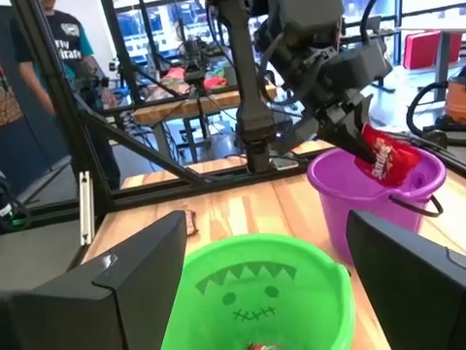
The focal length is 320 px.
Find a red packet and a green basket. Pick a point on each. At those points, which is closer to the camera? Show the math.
Red packet: pixel (398, 157), depth: about 37.3 cm
Green basket: pixel (264, 291), depth: about 33.1 cm
Comparison: 33.1 < 37.3
Answer: green basket
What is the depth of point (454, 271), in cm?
6.5
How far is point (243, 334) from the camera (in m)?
0.339
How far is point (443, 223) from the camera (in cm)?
49.1
